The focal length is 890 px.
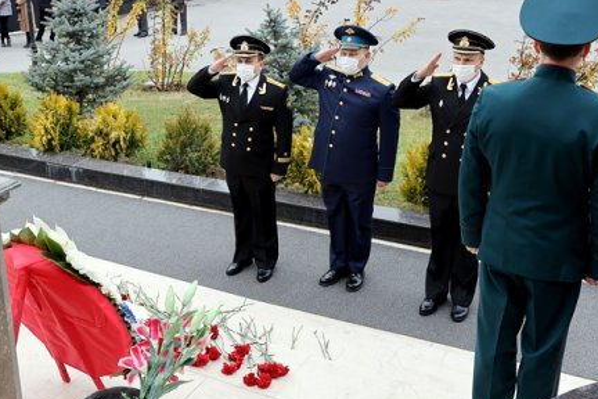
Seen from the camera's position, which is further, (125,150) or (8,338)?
(125,150)

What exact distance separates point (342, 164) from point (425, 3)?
1630 cm

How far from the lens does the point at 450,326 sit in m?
5.79

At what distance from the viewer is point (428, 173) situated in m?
5.85

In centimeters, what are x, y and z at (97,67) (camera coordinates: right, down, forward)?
(-230, -151, 991)

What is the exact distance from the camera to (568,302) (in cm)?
397

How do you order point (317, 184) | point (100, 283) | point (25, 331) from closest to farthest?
point (100, 283) → point (25, 331) → point (317, 184)

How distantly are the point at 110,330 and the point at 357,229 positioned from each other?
87.4 inches

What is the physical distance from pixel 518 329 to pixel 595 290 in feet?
7.94

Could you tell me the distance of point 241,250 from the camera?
6.55m

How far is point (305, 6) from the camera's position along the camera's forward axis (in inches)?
847

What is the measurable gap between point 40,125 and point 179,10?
27.9ft

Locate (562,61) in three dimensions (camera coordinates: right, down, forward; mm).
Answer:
(1053, -556, 3687)

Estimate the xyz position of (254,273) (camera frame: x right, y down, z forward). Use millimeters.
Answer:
(-336, 545, 6530)

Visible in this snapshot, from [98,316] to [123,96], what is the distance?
788cm

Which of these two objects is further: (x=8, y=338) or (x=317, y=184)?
(x=317, y=184)

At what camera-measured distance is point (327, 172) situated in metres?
6.08

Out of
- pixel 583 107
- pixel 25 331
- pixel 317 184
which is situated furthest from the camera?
pixel 317 184

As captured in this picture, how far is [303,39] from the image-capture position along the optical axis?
9.49m

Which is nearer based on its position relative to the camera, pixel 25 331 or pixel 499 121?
pixel 499 121

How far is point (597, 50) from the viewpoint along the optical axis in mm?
12161

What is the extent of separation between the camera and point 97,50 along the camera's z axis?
9.85 m

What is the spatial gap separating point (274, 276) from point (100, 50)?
460cm
